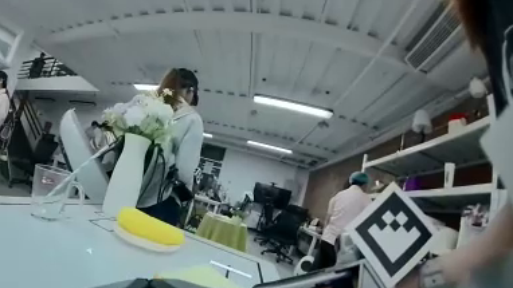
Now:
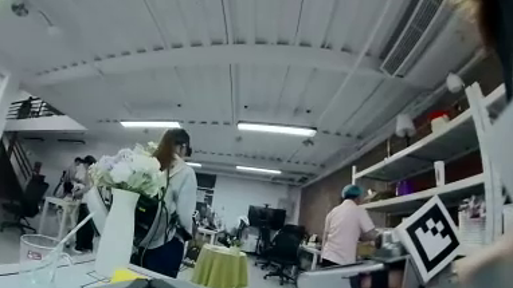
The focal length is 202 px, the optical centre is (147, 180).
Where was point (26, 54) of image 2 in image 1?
[40, 11]
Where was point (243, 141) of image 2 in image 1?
[258, 115]
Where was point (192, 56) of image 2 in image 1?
[213, 21]
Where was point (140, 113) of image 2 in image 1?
[154, 76]
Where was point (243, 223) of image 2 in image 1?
[248, 198]
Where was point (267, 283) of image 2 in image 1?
[264, 258]
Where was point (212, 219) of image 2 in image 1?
[218, 190]
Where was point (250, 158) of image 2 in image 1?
[262, 134]
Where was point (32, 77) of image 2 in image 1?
[46, 34]
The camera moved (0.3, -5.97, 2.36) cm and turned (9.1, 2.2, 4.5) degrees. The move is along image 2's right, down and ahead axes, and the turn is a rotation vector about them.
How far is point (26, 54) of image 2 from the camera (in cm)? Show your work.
In image 1: (40, 11)
Lens distortion: too large to triangulate
Estimated depth ≈ 274.2 cm
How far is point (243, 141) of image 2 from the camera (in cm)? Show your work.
In image 1: (258, 115)
Lens distortion: too large to triangulate
Estimated depth ≈ 429.4 cm
